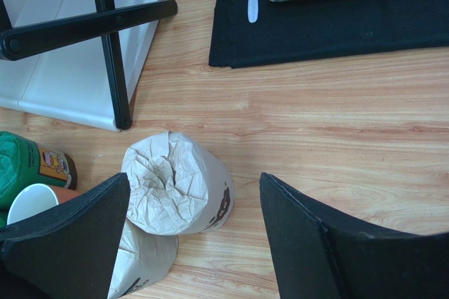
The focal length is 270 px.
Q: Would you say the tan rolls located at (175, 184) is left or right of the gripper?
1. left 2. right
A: 1
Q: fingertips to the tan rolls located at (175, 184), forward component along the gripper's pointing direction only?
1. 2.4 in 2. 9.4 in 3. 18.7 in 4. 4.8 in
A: 1
